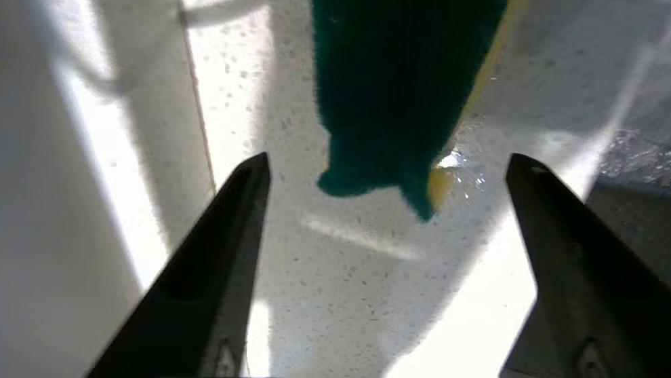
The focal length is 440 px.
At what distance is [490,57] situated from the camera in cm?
13.4

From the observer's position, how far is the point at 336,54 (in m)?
0.133

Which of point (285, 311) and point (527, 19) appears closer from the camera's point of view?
point (527, 19)

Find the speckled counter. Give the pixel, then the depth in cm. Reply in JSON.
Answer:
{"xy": [328, 286], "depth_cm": 22.4}

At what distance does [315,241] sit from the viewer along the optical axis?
204 millimetres

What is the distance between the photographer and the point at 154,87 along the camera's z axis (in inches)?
5.42

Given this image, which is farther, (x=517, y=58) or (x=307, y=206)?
(x=307, y=206)

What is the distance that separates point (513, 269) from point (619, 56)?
0.097 m

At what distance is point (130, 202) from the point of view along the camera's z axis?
0.489 feet

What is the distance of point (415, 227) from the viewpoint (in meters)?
0.184

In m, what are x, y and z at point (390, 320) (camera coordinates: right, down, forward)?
(0.029, 0.068, 0.231)

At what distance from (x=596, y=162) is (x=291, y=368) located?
22.0 cm

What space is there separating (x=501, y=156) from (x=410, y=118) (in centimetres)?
4.0

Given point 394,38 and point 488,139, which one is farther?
point 488,139

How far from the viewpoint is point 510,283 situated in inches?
7.62

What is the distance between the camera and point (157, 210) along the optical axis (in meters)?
0.154

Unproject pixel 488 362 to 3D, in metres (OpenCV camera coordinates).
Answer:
(0.082, 0.093, 0.234)
